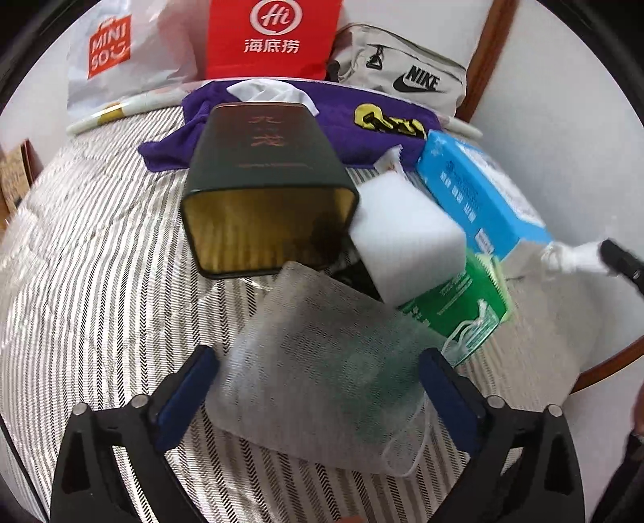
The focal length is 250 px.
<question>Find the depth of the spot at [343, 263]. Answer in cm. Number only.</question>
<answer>15.8</answer>
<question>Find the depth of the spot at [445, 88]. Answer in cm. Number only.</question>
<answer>37.4</answer>
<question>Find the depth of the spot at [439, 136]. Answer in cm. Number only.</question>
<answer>20.2</answer>
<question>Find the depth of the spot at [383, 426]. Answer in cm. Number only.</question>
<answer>10.7</answer>
